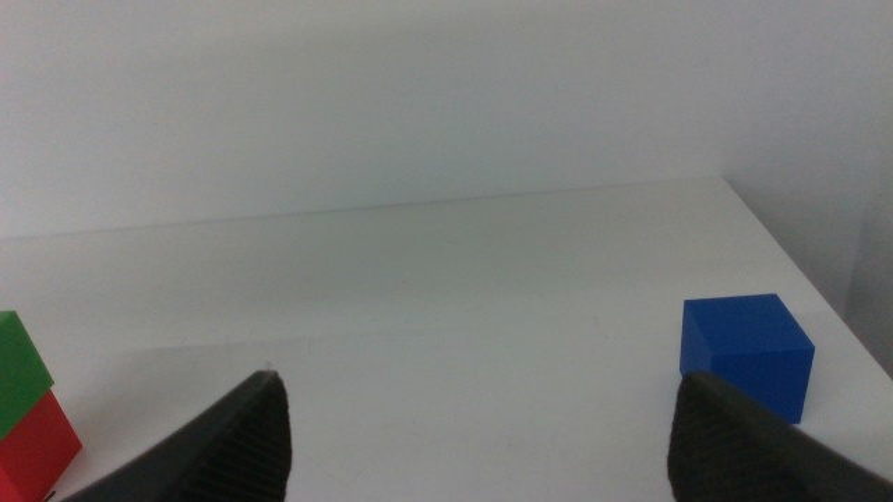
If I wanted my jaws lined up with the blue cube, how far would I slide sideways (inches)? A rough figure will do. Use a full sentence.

With respect to the gripper tips, the lateral displacement of the blue cube is 5in right.

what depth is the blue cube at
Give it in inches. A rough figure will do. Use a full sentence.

From the viewpoint of this photo, the blue cube is 12in away.

